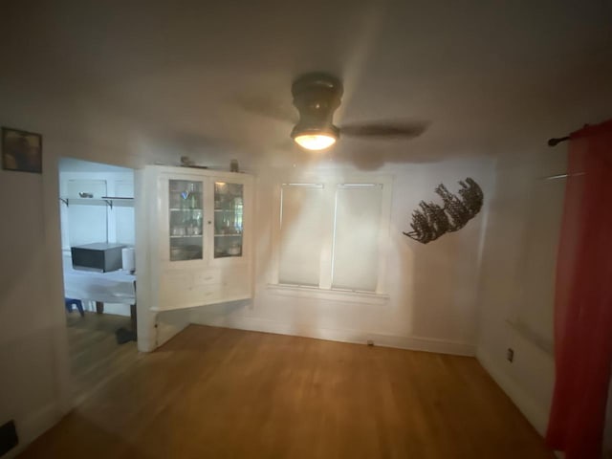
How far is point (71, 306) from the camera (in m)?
3.225
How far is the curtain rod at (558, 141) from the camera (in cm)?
145.1
